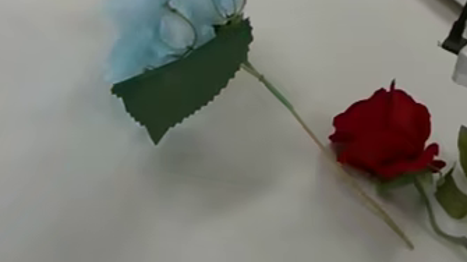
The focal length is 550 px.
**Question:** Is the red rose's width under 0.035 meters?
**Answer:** No

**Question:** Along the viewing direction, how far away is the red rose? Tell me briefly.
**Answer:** It's roughly 0.413 meters from the lens.

